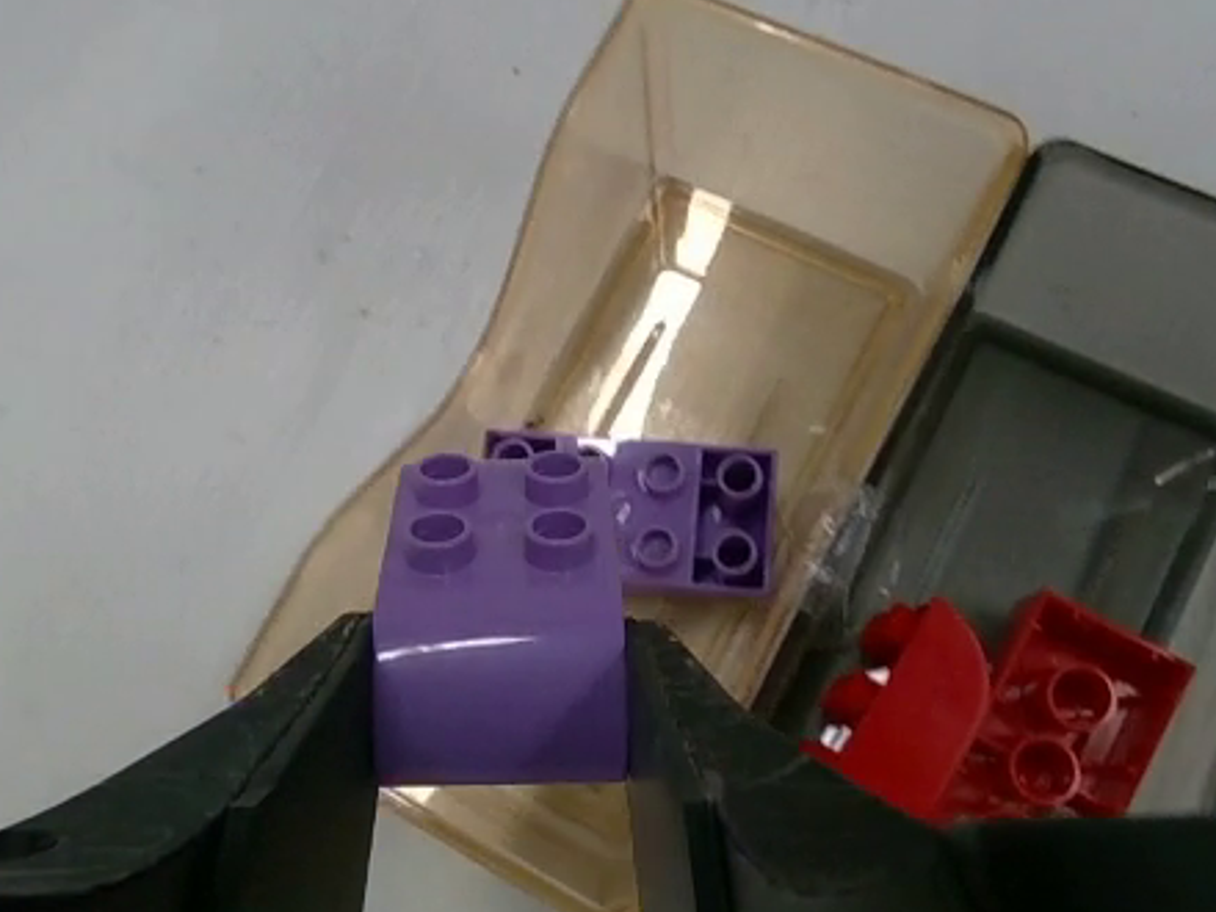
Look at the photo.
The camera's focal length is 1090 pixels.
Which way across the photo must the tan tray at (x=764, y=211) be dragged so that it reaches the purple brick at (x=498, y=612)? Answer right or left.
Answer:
left
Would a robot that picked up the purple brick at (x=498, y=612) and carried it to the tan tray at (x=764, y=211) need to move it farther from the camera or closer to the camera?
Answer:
farther
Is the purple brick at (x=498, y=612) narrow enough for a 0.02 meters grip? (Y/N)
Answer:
N.
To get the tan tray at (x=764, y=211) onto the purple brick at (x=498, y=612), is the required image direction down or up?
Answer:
down
